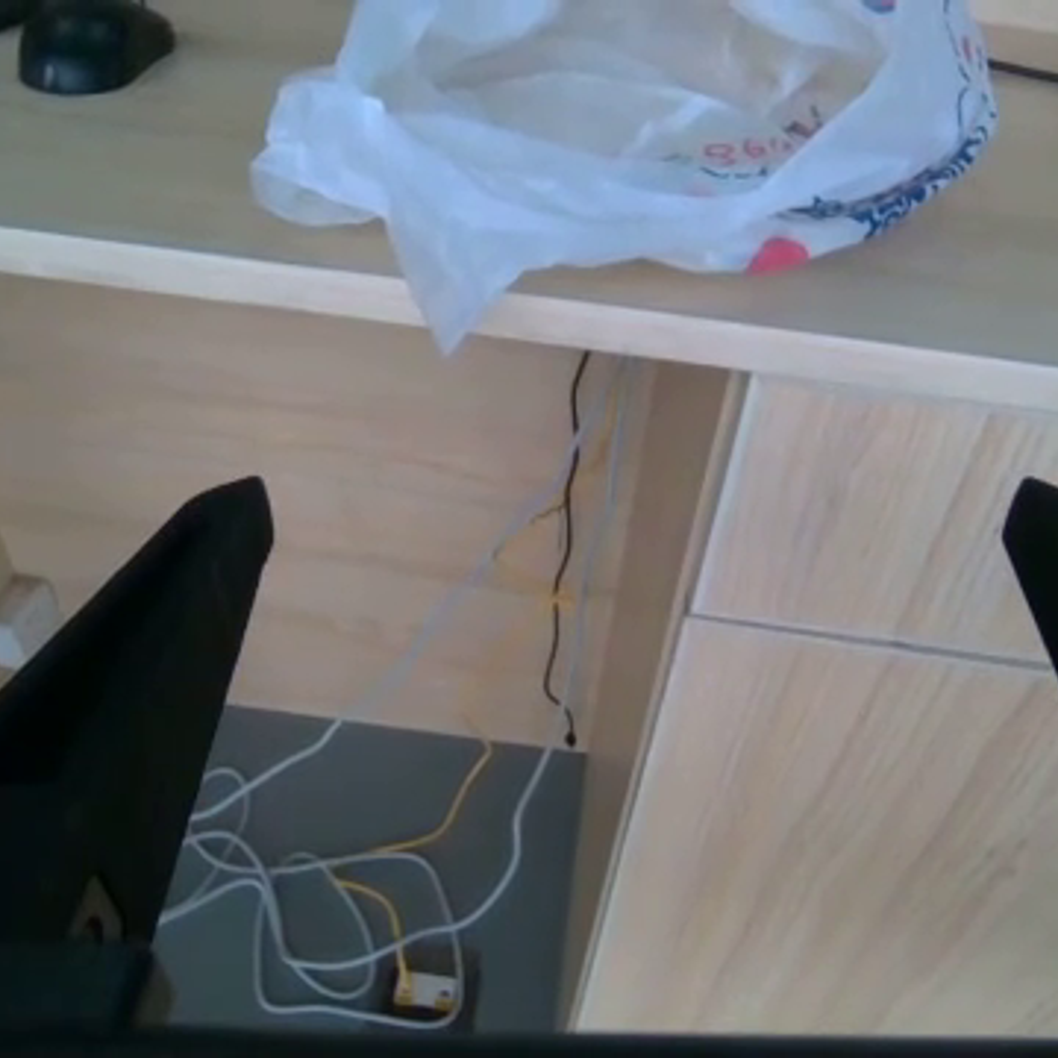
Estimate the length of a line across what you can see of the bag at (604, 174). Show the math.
True size ≈ 28.3 cm
Opposite edges: (254, 174), (959, 174)
Size in the image = 959 - 254 = 705 px
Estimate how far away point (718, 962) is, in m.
0.681
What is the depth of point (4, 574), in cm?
117.2
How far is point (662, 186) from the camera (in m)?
0.340
